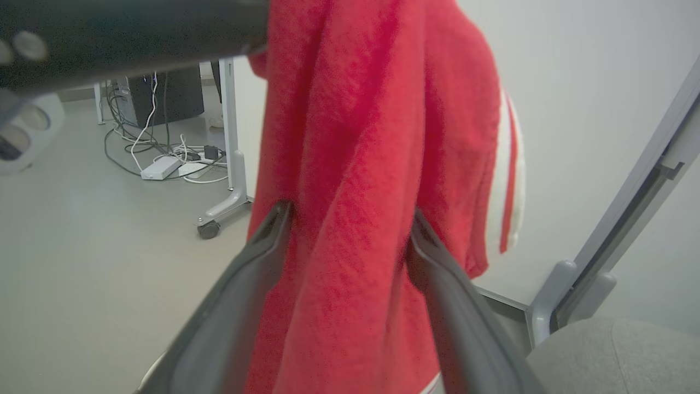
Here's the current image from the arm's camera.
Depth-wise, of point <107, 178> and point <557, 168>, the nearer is point <557, 168>.
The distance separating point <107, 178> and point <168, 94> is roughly 85 centimeters.
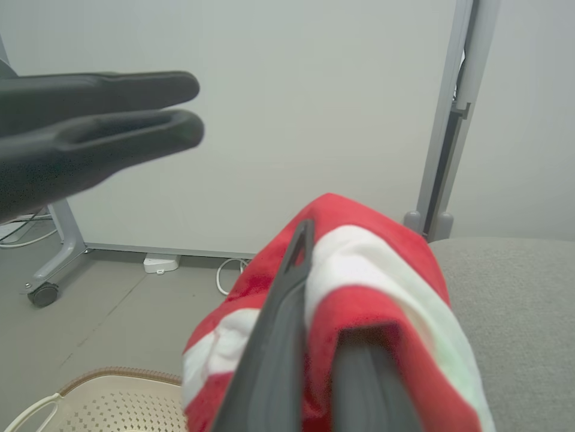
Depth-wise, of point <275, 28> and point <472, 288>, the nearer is point <472, 288>.
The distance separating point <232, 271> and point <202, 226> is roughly 17 centimeters.
